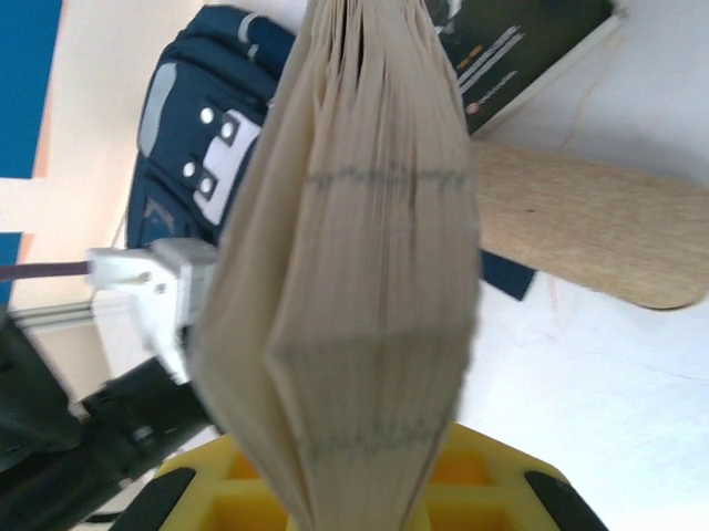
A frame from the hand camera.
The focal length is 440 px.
Pixel column 565, row 325 and the book at pixel column 343, row 277: which one is nearer to the camera? The book at pixel column 343, row 277
I want to know how far the book at pixel column 343, row 277 is from pixel column 504, row 176. Approximately 0.209m
I'd like the distance from the camera to pixel column 72, row 146. Approximately 0.607m
ok so pixel column 345, row 180 and pixel column 137, row 58, which one is further away from the camera in this shot Pixel column 137, row 58
Camera distance of pixel column 512, row 420? Approximately 0.283m
is pixel column 504, row 176 closer than 0.57m to the camera
(yes/no) Yes
